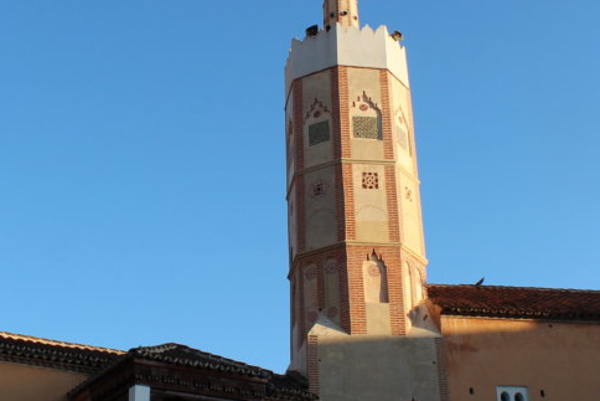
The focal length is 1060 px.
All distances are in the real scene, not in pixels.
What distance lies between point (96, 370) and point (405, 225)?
7856 mm

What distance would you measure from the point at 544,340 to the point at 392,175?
483 cm

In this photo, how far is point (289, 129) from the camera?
25254mm

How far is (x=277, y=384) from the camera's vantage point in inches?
823

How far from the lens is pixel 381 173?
23528 mm

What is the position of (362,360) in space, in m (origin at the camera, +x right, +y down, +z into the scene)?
(1.29, 3.30, 21.82)

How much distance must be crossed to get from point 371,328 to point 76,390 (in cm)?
658

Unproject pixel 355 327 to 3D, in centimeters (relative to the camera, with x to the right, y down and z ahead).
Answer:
(114, 263, 2203)

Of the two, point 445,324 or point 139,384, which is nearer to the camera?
point 139,384

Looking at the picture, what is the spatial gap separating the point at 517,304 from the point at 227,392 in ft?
29.3

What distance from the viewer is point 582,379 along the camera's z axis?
22778 mm

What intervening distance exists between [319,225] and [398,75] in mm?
4467

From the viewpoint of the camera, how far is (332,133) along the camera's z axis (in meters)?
23.8

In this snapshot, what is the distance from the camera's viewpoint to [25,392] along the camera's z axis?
1824 cm

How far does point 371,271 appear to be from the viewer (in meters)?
22.6

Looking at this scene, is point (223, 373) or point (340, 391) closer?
point (223, 373)

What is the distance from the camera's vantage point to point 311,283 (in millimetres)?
22903

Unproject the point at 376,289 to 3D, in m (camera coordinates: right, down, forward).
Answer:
(1.62, 1.90, 22.51)

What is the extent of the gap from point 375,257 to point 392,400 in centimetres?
309

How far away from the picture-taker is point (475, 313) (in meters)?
22.7

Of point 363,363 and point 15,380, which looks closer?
point 15,380
